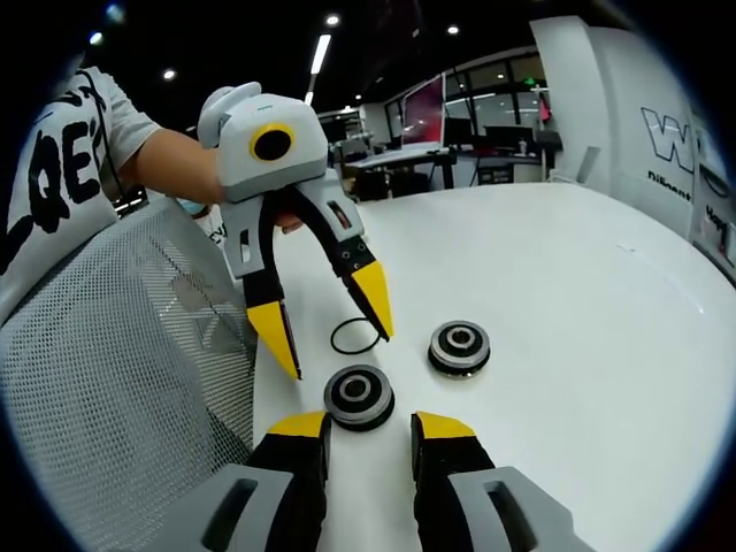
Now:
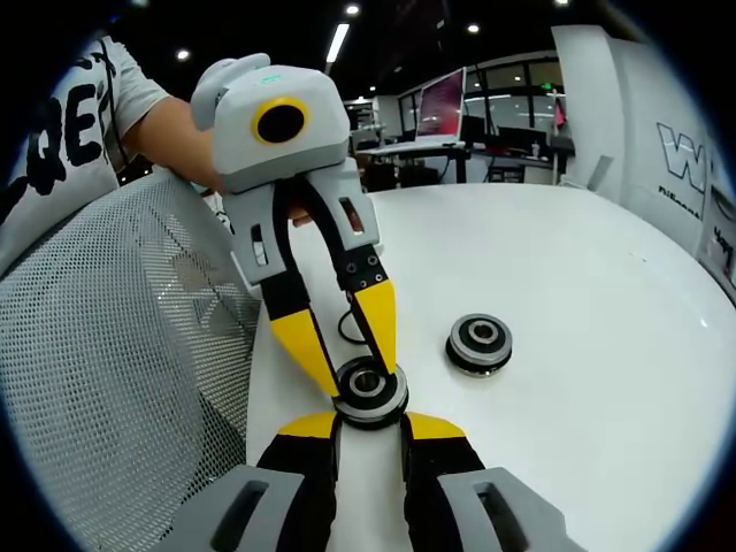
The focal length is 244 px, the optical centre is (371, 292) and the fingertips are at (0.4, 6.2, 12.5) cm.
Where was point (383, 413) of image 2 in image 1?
[371, 415]
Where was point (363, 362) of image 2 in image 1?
[352, 371]
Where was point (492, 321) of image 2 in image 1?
[470, 327]
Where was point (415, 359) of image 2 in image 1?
[400, 366]
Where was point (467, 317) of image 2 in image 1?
[446, 325]
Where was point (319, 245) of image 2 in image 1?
[310, 259]
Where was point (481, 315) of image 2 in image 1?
[459, 322]
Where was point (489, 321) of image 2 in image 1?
[466, 327]
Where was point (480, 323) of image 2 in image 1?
[457, 330]
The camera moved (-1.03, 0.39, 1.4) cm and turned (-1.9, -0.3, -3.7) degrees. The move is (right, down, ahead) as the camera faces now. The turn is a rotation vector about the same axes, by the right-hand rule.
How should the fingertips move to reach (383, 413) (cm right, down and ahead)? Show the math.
Same point in image 1: (371, 415)
Lens distortion: too large to triangulate
Depth by eye ≈ 10.9 cm
Right of the camera ≈ 0.6 cm
Down from the camera ≈ 5.9 cm
Offset = (right, down, depth) − fingertips = (0.6, 5.9, 10.9) − (0.4, 6.2, 12.5) = (0.2, -0.3, -1.6) cm
Between the fingers? yes
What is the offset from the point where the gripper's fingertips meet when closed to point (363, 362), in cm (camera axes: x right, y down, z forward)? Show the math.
Same point in image 1: (352, 371)
Lens distortion: too large to triangulate
Depth by eye ≈ 13.3 cm
Right of the camera = (x − centre x) × depth / focal length = (363 − 371) × 13.3 / 244 = -0.4 cm
Down from the camera = (y − centre y) × depth / focal length = (362 − 292) × 13.3 / 244 = 3.8 cm
Offset = (right, down, depth) − fingertips = (-0.4, 3.8, 13.3) − (0.4, 6.2, 12.5) = (-0.8, -2.4, 0.8) cm
Between the fingers? no
